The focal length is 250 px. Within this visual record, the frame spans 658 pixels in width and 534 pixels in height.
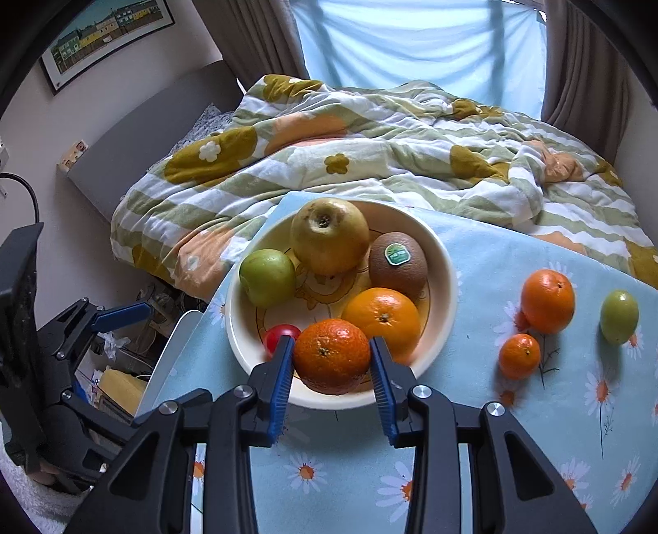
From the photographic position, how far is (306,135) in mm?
693

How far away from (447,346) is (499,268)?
100mm

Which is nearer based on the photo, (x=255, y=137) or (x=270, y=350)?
(x=270, y=350)

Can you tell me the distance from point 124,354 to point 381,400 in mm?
1377

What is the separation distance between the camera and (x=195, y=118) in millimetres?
968

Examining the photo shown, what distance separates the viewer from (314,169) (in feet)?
2.053

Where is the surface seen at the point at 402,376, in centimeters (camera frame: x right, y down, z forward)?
(2.8, 3.6, 8.8)

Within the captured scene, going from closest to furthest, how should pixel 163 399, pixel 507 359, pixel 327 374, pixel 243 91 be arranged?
pixel 327 374, pixel 507 359, pixel 163 399, pixel 243 91

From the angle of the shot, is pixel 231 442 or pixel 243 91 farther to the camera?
pixel 243 91

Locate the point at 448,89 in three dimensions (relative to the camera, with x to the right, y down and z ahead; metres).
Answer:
(0.622, -0.998, 0.921)

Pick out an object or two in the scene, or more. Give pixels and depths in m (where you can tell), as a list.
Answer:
- curtained window (411, 41)
- cream bowl (446, 263): 0.189 m
- rumpled floral blanket (370, 156): 0.591 m
- small tangerine (519, 355): 0.142 m
- pear (329, 234): 0.200 m
- green apple (267, 277): 0.205 m

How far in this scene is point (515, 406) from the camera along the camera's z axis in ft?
0.476

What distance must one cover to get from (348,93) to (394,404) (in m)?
0.942

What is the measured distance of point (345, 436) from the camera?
0.171 m

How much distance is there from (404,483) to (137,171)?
129.0 centimetres

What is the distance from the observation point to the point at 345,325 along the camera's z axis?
11.2 centimetres

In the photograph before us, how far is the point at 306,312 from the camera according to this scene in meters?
0.228

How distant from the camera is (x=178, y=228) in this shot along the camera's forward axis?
0.645 metres
